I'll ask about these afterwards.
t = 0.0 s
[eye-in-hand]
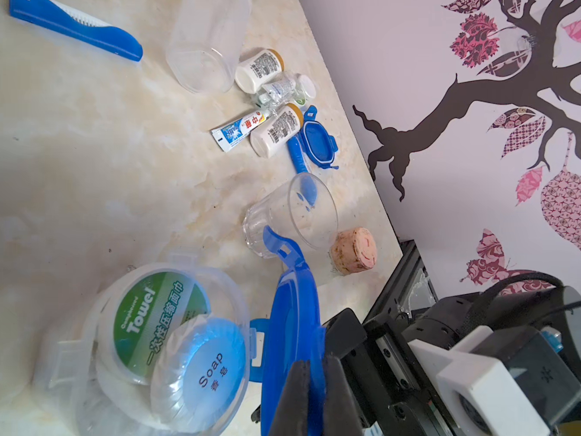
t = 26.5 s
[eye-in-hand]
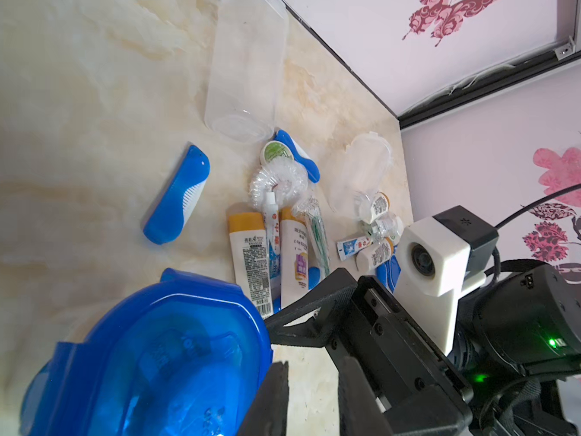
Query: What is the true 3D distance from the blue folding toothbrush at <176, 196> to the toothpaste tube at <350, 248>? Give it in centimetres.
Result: About 30.0 centimeters
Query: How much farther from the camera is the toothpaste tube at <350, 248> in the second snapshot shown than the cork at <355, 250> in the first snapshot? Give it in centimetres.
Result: 16.3 centimeters
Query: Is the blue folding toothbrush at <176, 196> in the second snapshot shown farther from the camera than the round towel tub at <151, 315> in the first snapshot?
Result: Yes
